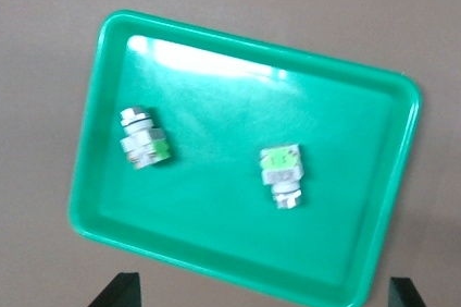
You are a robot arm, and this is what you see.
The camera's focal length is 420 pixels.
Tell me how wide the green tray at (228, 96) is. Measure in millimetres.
338

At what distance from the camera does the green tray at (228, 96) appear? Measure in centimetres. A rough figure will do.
45

